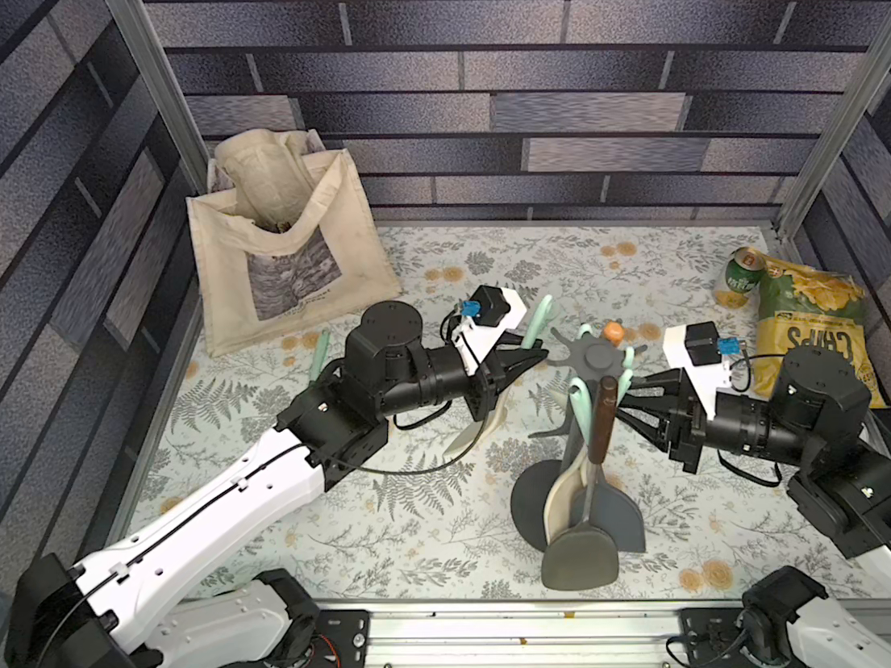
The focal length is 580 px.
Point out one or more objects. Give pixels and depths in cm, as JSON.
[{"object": "green drink can", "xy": [747, 265], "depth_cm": 102.2}]
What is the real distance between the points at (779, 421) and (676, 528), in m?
0.387
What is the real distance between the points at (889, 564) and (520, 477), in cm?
50.6
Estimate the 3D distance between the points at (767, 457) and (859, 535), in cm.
9.5
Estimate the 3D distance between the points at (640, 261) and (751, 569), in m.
0.571
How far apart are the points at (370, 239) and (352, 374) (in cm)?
51.4
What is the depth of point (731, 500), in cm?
87.2
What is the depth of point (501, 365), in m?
0.601
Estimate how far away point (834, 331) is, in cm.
98.5
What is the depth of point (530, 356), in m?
0.636
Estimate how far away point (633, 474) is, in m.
0.899
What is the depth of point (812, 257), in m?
1.198
